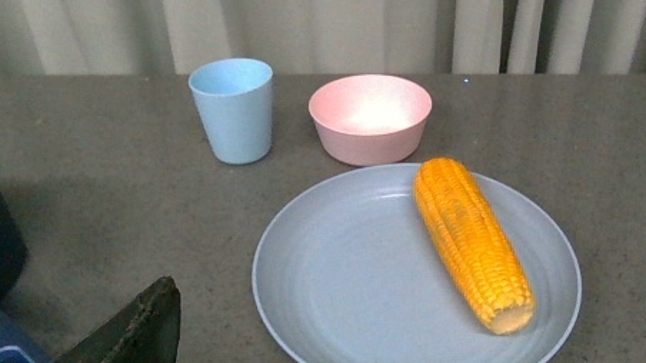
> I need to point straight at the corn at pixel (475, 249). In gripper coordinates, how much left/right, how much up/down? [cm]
right: 6.4 centimeters, then down: 17.1 centimeters
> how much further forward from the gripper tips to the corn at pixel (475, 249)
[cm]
22.5 centimeters
